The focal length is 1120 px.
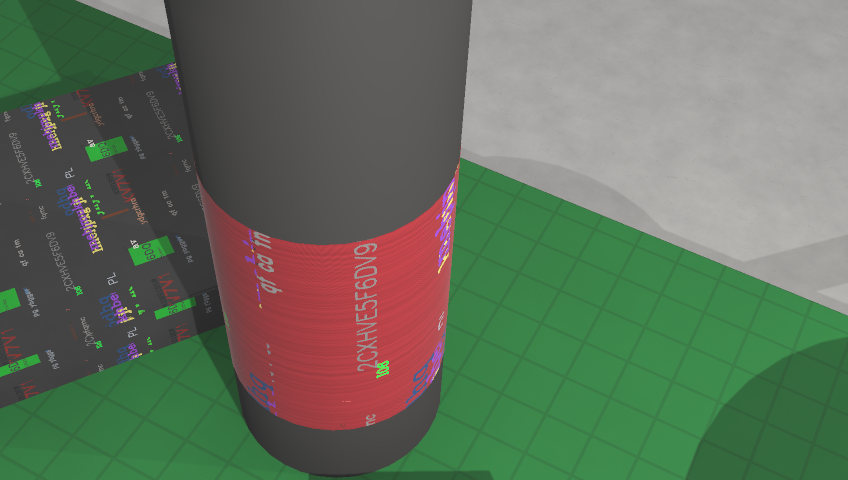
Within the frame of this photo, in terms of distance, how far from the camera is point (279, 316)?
0.378 meters

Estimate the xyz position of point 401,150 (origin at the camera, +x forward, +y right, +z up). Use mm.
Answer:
(322, -6, 26)

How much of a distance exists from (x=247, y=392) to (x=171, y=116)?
0.558 feet

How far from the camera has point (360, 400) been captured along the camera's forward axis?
0.419m

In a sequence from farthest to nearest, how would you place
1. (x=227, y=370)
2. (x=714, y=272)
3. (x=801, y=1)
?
1. (x=801, y=1)
2. (x=714, y=272)
3. (x=227, y=370)

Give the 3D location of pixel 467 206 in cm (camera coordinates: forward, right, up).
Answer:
(55.9, 2.2, 1.7)

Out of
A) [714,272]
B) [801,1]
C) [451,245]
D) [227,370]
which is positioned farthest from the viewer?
[801,1]

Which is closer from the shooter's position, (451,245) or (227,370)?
(451,245)

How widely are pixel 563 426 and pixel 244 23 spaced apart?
0.263m

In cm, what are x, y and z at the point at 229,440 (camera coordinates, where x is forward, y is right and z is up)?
(47.4, -8.2, -8.5)

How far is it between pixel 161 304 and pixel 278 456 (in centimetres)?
8.3

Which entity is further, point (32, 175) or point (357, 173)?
point (32, 175)

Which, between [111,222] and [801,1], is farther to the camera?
[801,1]

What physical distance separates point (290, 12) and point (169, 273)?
0.778 ft

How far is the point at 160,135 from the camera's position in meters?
0.543

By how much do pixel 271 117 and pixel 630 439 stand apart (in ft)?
0.818

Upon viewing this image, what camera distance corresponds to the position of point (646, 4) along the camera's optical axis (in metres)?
2.075

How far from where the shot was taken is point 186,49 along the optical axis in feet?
0.998

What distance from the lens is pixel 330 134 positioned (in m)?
0.306

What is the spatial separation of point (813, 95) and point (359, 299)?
1.736 m

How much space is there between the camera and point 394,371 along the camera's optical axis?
0.413m

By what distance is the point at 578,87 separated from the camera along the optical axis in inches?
76.05

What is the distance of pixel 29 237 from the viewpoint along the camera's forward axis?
0.502 metres
